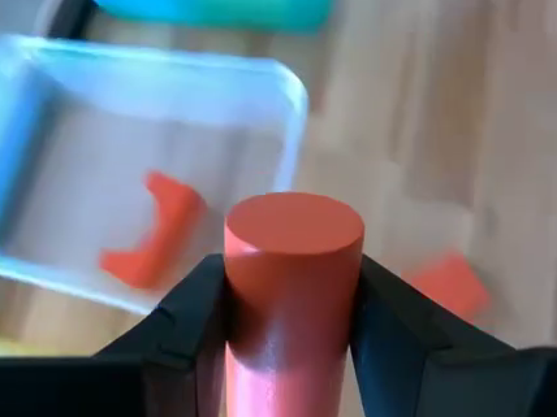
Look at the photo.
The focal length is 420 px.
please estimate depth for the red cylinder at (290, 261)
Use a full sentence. The depth of the red cylinder at (290, 261) is 8.0 cm.
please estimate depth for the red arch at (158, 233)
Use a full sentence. The depth of the red arch at (158, 233) is 22.1 cm.
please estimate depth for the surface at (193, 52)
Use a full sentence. The depth of the surface at (193, 52) is 28.5 cm.
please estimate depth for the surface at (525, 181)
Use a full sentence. The depth of the surface at (525, 181) is 23.7 cm.
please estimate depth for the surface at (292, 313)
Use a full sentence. The depth of the surface at (292, 313) is 8.4 cm.
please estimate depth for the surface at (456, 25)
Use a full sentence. The depth of the surface at (456, 25) is 26.8 cm.
